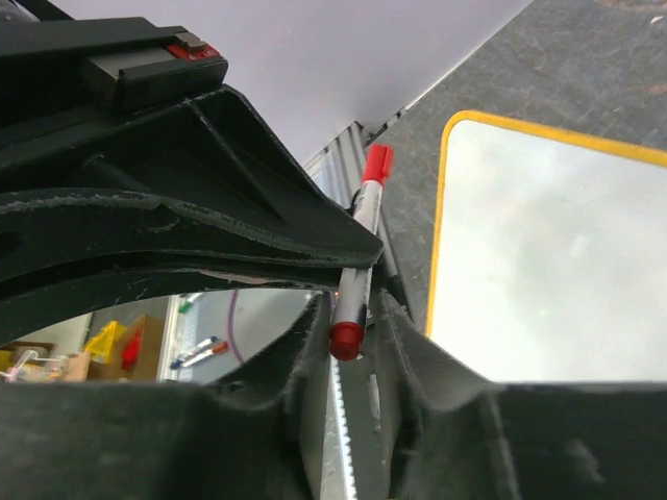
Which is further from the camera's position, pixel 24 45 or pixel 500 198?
pixel 500 198

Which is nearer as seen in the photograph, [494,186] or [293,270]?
[293,270]

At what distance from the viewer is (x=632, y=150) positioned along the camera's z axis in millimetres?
198

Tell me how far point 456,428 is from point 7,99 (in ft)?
0.358

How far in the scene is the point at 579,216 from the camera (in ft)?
0.748

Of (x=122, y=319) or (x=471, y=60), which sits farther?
(x=122, y=319)

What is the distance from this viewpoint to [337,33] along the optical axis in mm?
698

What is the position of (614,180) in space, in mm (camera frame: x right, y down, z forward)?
(135, -33, 207)

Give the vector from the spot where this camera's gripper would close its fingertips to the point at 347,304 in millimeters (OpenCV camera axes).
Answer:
(-2, 0, -8)

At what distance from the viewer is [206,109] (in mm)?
144

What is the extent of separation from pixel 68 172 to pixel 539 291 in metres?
0.248

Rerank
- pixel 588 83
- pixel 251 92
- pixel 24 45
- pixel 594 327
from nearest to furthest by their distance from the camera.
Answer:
pixel 24 45, pixel 594 327, pixel 588 83, pixel 251 92

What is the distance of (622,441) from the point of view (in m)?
0.030

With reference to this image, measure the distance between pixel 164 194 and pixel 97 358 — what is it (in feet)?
10.508

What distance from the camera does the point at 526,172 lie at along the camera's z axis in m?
0.256

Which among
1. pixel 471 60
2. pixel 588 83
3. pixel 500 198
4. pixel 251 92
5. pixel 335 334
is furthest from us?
pixel 251 92

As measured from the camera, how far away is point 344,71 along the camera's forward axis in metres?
0.745

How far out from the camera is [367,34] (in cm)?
70.4

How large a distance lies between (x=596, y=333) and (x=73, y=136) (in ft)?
0.807

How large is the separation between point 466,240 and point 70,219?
0.884 feet

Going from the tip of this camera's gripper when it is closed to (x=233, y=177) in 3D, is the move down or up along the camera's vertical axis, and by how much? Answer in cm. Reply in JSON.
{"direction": "up", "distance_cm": 4.0}

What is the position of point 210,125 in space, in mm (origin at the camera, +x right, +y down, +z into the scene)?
(-38, -38, 140)

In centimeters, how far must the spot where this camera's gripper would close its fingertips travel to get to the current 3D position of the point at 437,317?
24.4

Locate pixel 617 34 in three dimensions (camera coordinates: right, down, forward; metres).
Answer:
(0.317, -0.241, 0.482)

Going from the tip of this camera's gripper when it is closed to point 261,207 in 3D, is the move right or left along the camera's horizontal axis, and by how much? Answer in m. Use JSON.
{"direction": "left", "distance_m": 0.030}

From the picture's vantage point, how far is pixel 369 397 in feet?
1.668

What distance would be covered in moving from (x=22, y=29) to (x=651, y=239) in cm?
23.5
